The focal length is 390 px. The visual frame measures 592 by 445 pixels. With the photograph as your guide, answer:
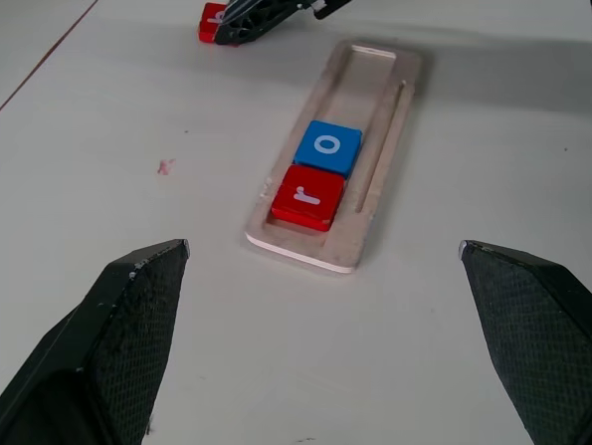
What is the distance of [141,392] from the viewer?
0.072 meters

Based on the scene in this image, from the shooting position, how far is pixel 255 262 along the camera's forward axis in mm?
199

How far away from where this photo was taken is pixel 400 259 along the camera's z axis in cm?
19.8

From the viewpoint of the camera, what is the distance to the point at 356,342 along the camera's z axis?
0.178 metres

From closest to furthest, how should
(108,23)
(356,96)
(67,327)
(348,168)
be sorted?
(67,327) → (348,168) → (356,96) → (108,23)

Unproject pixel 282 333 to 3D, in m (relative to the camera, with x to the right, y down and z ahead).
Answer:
(-0.007, 0.051, 0.180)

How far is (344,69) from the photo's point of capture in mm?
269

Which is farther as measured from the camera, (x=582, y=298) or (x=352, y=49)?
(x=352, y=49)

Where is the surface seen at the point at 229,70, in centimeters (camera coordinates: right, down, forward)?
(-4.7, -10.7, 27.3)

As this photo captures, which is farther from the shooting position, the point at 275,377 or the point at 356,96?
the point at 356,96

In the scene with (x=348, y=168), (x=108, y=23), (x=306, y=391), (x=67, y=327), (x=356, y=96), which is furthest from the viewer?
(x=108, y=23)

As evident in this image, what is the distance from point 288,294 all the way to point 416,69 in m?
0.177

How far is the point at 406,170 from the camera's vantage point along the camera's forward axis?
22.4 centimetres

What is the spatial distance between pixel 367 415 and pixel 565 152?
18.7 cm

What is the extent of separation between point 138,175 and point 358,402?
0.560 feet

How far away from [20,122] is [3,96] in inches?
1.33

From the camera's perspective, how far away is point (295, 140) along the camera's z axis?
235 millimetres

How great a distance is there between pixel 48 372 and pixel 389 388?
144 millimetres

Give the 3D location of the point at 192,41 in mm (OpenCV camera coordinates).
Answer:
(-77, -136, 290)

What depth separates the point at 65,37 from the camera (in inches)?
11.81

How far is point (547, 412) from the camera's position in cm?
7.0

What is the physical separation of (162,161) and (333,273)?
12.3cm

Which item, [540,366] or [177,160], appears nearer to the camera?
[540,366]
